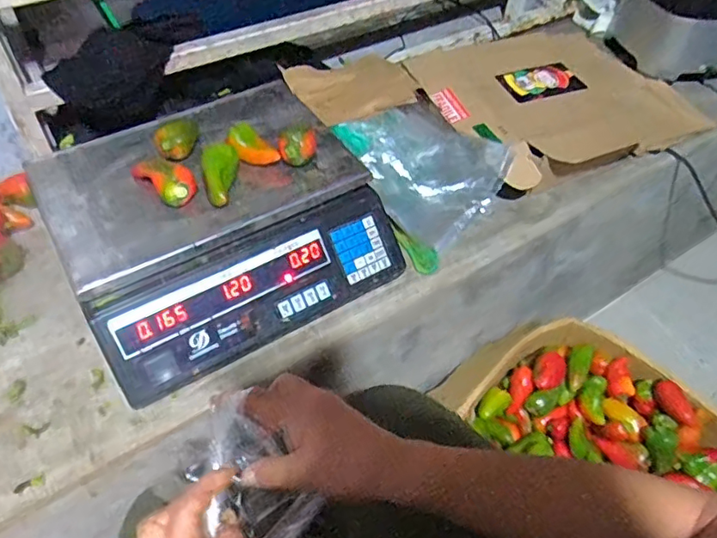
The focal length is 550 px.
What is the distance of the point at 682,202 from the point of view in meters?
1.075

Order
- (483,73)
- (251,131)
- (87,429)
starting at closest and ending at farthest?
(87,429) < (251,131) < (483,73)

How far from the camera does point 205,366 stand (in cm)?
56.8

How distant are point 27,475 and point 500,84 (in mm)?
791

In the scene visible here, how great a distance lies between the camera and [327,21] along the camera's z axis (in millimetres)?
821

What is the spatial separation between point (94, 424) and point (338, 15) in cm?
64.9

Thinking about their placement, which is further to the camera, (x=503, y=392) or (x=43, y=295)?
(x=503, y=392)

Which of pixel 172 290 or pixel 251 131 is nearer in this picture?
pixel 172 290

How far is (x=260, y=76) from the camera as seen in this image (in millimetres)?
829

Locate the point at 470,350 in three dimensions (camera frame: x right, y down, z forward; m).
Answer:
(0.185, 0.134, 0.903)

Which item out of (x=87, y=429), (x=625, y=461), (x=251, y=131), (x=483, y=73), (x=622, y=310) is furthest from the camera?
(x=622, y=310)

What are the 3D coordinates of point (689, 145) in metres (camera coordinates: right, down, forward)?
(0.571, -0.212, 0.950)

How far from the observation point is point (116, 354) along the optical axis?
0.533m

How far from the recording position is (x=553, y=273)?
908 millimetres

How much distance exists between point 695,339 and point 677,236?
24.0 centimetres

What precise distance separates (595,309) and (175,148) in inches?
44.03

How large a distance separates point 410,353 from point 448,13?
27.90 inches

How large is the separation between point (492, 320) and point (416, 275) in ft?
0.862

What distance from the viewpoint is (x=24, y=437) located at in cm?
53.4

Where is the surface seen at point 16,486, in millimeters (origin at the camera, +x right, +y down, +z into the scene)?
(-314, 200, 500)

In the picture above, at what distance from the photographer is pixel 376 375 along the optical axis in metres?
0.737

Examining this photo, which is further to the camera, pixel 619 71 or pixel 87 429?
pixel 619 71

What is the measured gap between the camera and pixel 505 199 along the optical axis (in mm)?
730
